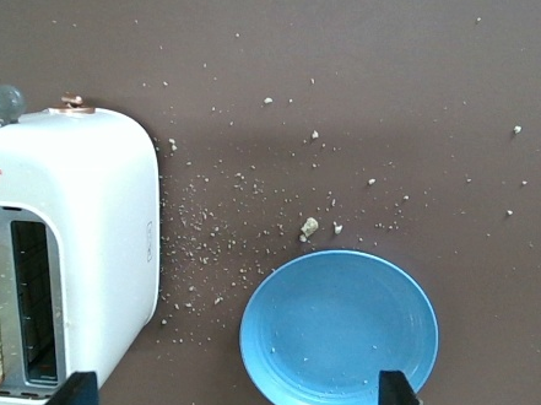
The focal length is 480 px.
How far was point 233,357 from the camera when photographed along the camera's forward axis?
51.8 centimetres

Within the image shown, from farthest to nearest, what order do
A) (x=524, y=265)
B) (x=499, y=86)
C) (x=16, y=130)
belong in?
(x=524, y=265)
(x=499, y=86)
(x=16, y=130)

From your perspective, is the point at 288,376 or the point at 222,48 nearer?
the point at 222,48

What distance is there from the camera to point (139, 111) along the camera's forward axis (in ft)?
1.49

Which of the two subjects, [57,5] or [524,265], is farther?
[524,265]

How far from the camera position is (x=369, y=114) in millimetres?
441

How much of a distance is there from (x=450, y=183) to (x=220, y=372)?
0.32 meters

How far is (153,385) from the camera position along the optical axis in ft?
1.75

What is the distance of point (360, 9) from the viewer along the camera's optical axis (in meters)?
0.42

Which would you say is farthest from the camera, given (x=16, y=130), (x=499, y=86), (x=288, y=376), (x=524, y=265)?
(x=288, y=376)

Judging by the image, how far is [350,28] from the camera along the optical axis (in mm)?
423

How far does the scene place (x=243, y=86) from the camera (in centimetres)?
44.2

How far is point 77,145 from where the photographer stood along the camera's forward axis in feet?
1.08

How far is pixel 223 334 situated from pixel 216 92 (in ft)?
0.83

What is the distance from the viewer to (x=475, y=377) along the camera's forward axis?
50.5 cm

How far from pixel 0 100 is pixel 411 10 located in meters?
0.34

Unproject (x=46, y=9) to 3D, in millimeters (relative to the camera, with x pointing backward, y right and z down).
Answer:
(-435, -207, -178)

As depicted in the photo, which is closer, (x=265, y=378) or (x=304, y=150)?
(x=304, y=150)

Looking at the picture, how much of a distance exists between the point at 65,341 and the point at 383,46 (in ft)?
1.17

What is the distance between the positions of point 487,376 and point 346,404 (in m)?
0.15

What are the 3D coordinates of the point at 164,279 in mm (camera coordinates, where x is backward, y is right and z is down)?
(-498, -110, 80)

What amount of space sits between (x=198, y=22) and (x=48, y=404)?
373mm

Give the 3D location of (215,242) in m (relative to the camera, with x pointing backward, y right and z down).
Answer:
(-0.484, -0.056, 0.040)
